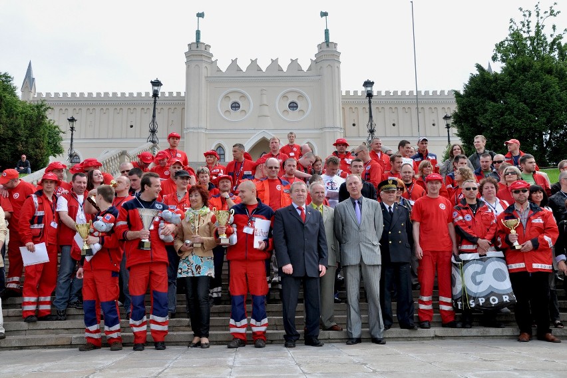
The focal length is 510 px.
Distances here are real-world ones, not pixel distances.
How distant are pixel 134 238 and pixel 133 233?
0.07m

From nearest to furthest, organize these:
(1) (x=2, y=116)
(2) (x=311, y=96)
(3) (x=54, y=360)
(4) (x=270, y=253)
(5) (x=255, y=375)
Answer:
(5) (x=255, y=375), (3) (x=54, y=360), (4) (x=270, y=253), (1) (x=2, y=116), (2) (x=311, y=96)

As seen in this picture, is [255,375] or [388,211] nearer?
[255,375]

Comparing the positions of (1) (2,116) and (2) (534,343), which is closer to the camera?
(2) (534,343)

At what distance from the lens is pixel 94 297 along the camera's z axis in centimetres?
618

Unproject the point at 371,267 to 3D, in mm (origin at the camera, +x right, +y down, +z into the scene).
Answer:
(1137, 1017, 6516)

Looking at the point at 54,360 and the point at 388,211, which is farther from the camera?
the point at 388,211

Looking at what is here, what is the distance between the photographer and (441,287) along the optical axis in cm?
697

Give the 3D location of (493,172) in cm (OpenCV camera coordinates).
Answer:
(416, -32, 1001)

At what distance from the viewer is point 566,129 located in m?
31.2

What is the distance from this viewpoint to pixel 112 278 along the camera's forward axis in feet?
20.4

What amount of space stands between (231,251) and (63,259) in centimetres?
281

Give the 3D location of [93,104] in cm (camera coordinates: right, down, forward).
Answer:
(-1949, -870, 5181)

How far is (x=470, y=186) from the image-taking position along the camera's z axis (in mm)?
7266

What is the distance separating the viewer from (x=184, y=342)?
6426mm

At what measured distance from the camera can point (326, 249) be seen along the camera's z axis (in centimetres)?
644

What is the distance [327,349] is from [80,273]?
3252 mm

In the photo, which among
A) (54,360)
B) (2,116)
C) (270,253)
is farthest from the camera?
(2,116)

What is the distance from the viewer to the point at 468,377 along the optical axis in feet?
13.1

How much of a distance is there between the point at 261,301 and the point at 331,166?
3.45 m

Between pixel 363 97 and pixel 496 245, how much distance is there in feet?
152

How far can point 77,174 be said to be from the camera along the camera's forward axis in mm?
7828

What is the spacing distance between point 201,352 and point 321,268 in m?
1.75
